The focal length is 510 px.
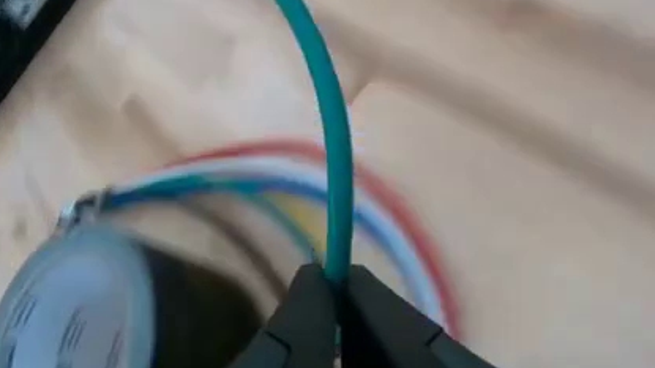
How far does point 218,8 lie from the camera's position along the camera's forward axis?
1.101 feet

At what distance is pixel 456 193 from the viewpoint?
21.3 cm

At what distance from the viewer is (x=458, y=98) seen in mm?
228

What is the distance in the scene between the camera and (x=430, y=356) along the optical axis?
6.7 cm

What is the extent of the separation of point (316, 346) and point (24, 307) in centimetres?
19.5

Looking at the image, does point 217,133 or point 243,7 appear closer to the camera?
point 217,133

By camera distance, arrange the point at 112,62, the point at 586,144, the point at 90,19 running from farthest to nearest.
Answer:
1. the point at 90,19
2. the point at 112,62
3. the point at 586,144

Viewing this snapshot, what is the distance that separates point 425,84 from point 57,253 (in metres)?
0.177

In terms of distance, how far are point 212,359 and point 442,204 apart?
0.363 feet

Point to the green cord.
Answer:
(324, 112)

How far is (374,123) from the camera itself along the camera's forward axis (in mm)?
244

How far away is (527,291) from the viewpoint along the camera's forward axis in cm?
18.7

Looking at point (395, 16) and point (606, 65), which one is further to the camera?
point (395, 16)

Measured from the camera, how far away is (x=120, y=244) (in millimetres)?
189

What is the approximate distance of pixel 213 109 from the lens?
0.303 metres

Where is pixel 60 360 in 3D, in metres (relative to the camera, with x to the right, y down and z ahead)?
(-0.123, 0.082, 0.223)

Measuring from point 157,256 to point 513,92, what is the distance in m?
0.158

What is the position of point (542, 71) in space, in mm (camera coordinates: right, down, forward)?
(86, -45, 215)
